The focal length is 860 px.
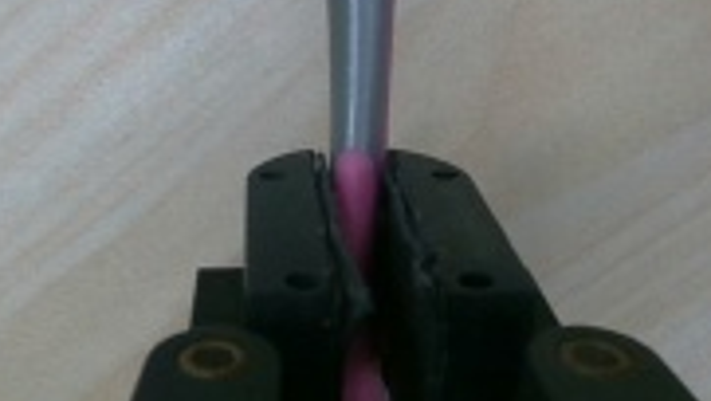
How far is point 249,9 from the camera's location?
129 millimetres

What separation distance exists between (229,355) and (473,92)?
7.2 centimetres

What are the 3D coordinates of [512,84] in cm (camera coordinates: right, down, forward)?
(2.4, -1.8, 13.1)

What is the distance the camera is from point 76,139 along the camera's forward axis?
13.0 cm

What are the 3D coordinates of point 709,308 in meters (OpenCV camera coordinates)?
(0.053, 0.016, 0.136)

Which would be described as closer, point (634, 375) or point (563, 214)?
point (634, 375)

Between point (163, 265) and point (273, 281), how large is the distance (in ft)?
0.20

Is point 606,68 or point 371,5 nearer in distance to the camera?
point 371,5

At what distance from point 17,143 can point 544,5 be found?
0.08 metres

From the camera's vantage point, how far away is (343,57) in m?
0.09

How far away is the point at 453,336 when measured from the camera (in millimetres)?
75

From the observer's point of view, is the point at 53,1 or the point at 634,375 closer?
the point at 634,375

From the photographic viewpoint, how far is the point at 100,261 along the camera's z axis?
0.13m

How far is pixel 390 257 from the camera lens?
90 mm

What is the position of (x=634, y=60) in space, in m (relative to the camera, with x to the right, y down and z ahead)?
(0.042, -0.021, 0.132)

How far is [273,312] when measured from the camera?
0.07 meters

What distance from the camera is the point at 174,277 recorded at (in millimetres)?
132

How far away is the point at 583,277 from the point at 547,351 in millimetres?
64

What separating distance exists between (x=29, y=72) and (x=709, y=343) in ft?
0.37

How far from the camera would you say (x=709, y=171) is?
134mm
